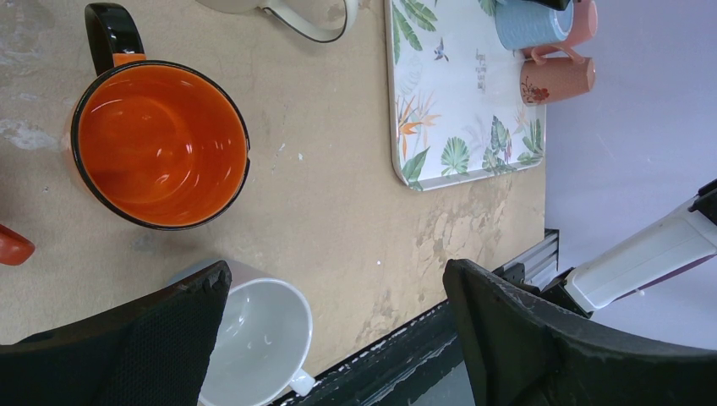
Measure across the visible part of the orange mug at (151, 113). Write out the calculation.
Real size: about 8.0 cm
Edge pixels: (89, 190), (189, 67)
Size in pixels = sqrt((189 - 89)^2 + (190 - 67)^2) = 159 px
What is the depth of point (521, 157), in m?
0.675
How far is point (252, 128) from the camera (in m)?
0.312
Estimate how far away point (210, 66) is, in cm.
28.3
